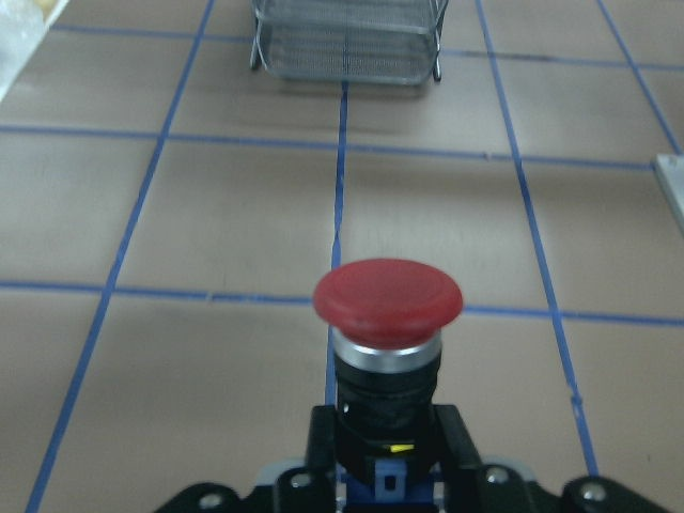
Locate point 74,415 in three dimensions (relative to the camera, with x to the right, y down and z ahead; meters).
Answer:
(-0.245, 0.142, 0.448)

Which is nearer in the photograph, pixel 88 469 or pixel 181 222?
pixel 88 469

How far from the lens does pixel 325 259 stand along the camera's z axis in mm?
561

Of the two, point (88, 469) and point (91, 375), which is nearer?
point (88, 469)

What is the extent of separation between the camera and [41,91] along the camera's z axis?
2.315 ft

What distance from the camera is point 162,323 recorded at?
508mm

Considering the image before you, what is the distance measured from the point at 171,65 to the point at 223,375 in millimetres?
519

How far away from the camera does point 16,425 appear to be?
44.0 cm

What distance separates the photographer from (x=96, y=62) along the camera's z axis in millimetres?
756

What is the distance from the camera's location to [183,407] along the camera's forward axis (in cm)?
45.9

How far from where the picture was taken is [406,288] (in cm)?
13.1

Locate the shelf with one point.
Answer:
(344, 42)

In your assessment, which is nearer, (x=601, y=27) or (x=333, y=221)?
(x=333, y=221)

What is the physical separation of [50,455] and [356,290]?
42.5 cm

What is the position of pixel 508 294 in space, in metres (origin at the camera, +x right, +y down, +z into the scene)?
(0.180, 0.040, 0.546)

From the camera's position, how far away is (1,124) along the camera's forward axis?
2.165ft

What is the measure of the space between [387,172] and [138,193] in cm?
31.3

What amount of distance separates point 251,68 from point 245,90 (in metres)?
0.056
